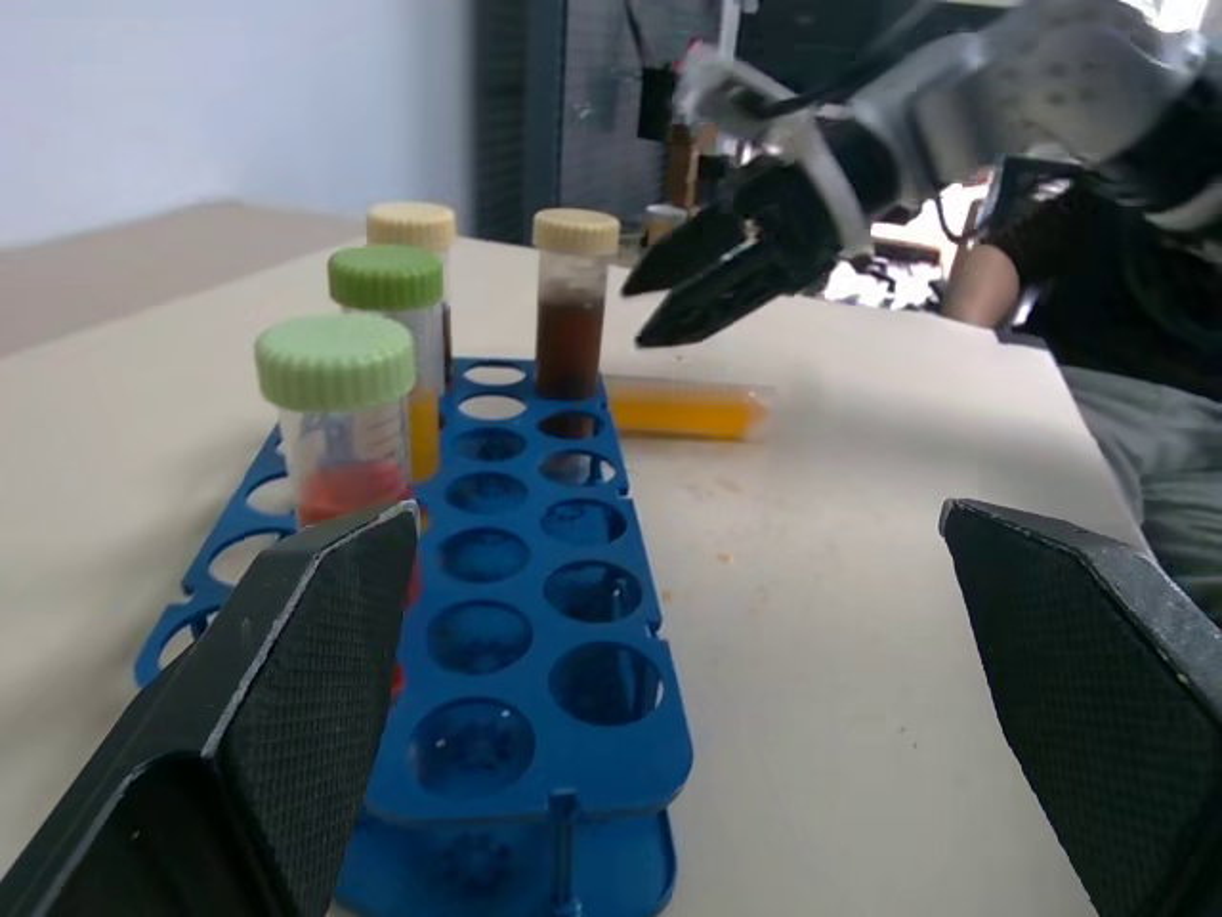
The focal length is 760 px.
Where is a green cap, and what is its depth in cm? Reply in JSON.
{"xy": [350, 362], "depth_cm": 16.1}
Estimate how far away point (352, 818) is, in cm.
7.5
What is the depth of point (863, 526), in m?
0.335
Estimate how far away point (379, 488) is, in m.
0.181
